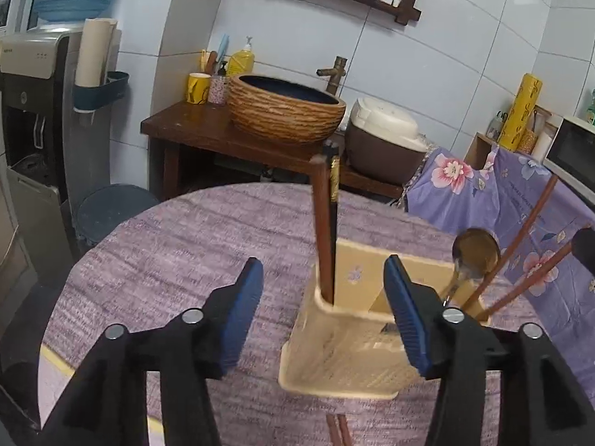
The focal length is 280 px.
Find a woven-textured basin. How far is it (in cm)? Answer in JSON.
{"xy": [268, 106], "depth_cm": 70.8}
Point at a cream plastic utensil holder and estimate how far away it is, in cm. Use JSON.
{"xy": [344, 348], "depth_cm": 17.9}
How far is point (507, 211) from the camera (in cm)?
89.8
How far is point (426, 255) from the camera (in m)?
0.510
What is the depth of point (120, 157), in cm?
76.9
